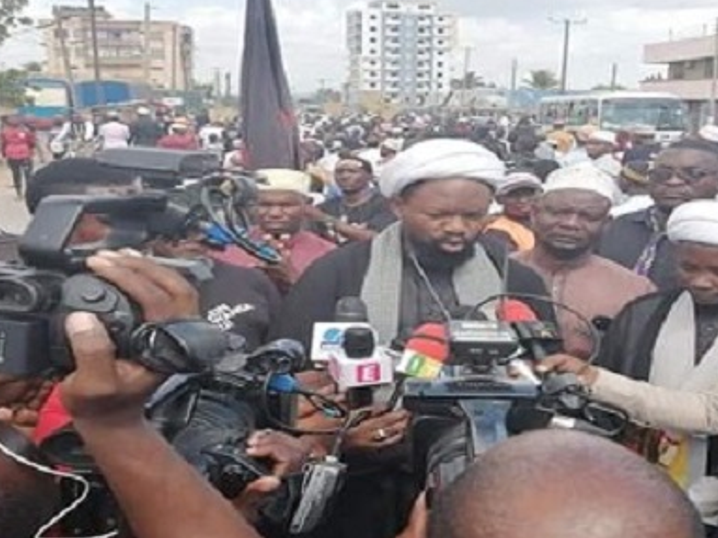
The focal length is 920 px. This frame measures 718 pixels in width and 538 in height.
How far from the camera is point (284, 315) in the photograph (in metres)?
2.89

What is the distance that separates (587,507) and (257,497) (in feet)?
2.61

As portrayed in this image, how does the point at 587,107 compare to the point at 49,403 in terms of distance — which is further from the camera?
the point at 587,107

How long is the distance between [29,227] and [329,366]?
27.3 inches

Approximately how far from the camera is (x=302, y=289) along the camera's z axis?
9.40ft

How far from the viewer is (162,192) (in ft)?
5.21

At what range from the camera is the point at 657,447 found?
247cm

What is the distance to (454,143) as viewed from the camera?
2901mm

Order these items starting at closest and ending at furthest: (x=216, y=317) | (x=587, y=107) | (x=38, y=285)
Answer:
(x=38, y=285)
(x=216, y=317)
(x=587, y=107)

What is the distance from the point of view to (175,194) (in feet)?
5.41

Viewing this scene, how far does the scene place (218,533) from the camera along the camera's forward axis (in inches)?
51.8

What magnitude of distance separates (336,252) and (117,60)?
8278 cm

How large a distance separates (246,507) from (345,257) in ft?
4.47

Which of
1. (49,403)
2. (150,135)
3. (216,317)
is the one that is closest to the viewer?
(49,403)

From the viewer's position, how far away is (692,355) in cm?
256

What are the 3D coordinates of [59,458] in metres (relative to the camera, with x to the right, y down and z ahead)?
(-0.47, 0.30, 1.48)

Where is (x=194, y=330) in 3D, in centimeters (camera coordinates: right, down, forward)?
(-22, 8, 127)

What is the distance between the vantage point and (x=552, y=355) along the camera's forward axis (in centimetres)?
203

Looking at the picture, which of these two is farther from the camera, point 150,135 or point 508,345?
point 150,135

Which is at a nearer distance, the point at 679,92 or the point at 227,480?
the point at 227,480

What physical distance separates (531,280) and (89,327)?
6.34ft

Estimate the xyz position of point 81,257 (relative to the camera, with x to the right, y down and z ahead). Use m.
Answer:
(-0.39, -0.02, 1.34)

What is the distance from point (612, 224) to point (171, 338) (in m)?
4.06
